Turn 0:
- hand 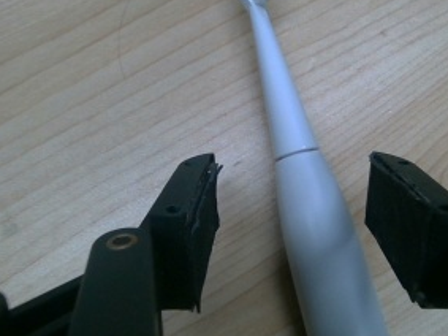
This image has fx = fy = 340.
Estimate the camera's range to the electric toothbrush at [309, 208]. About 10.7 cm
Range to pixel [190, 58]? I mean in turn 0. About 13.7 cm
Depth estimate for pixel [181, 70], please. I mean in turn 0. About 13.7 cm
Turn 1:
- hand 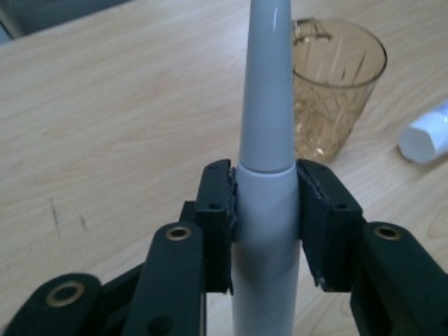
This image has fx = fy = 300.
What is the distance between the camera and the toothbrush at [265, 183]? About 8.7 cm
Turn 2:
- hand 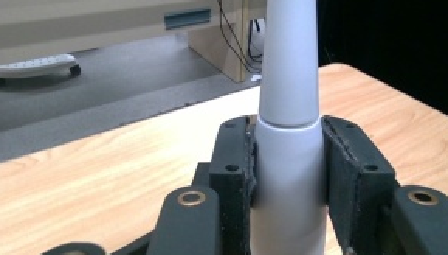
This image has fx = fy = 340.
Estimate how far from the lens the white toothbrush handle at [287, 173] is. About 9.0 cm
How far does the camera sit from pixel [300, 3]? About 8.6 cm
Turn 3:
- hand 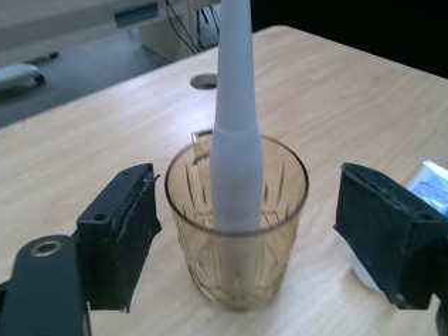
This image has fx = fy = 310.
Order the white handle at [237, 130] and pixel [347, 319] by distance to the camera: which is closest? The white handle at [237, 130]
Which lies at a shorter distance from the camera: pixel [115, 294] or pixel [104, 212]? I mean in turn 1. Pixel [115, 294]
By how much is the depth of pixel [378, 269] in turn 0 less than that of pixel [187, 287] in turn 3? 10.6 cm
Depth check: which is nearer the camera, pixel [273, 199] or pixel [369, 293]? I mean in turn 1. Pixel [369, 293]
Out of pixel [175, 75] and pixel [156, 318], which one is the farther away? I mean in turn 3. Pixel [175, 75]
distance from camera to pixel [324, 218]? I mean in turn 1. About 7.6 cm
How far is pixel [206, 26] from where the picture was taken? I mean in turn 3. About 164.7 cm
